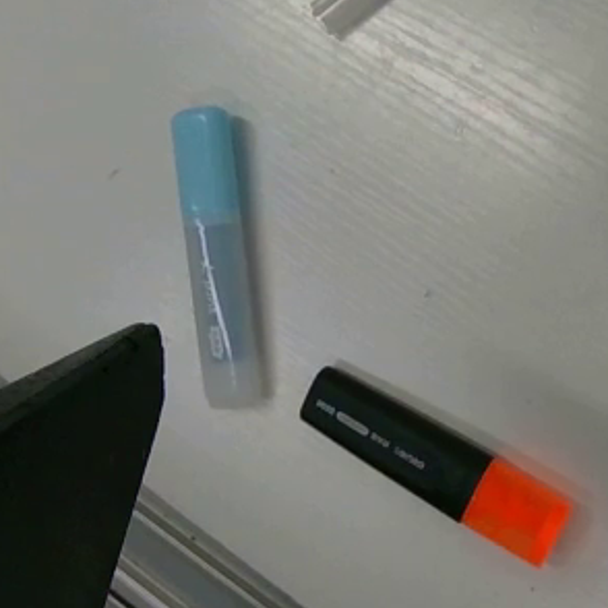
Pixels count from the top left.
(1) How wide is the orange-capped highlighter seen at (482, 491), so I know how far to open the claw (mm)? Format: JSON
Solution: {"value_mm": 26}
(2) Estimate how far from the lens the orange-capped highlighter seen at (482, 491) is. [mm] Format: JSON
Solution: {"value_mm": 286}
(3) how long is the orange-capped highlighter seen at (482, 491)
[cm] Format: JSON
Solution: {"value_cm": 10.3}
